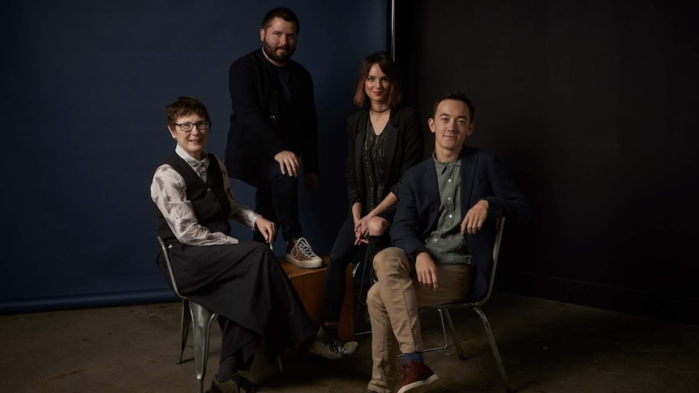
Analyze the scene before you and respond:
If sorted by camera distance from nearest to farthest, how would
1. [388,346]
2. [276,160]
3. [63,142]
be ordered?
[388,346] < [276,160] < [63,142]

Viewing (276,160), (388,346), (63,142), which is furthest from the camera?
(63,142)

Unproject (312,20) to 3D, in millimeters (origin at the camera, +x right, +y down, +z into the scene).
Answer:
(-250, -1192, 4629)

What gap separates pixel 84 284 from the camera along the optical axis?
4.53 meters

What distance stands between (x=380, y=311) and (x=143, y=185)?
2225 millimetres

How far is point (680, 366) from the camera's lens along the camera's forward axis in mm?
3453

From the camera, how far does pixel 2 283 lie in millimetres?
4387

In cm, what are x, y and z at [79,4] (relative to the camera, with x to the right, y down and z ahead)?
(-169, -121, 429)

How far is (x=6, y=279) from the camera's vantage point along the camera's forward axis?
4395mm

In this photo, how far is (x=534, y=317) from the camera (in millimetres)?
4230

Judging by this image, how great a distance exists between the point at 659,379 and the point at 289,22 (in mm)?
2625

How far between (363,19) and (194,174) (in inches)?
80.2

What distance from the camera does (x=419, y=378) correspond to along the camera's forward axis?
287cm

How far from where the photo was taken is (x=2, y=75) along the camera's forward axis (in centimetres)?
422

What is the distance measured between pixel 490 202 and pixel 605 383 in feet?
3.53

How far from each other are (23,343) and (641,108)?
12.6ft

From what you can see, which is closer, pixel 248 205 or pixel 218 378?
pixel 218 378

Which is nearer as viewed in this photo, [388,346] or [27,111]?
[388,346]

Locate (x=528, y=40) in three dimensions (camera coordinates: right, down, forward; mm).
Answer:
(1157, -1007, 4422)

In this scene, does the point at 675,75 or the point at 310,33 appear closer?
the point at 675,75

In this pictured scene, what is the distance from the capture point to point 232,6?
4516 millimetres

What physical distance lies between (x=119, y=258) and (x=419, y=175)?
7.63 ft

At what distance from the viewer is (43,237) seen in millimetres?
4426
